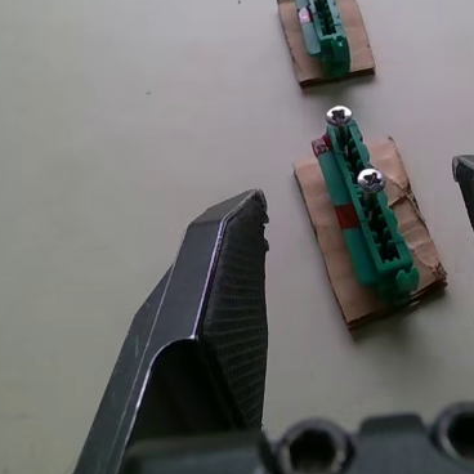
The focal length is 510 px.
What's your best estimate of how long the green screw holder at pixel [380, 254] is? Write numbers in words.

five centimetres

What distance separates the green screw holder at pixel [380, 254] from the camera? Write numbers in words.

twelve centimetres

